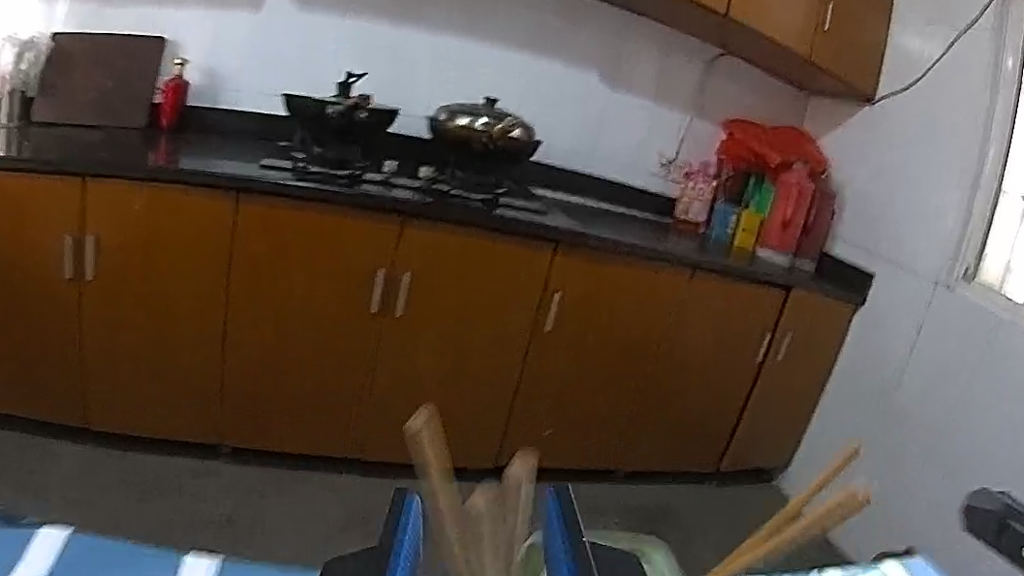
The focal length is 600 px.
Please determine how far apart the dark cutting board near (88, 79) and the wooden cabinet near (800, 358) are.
approx 247.2 centimetres

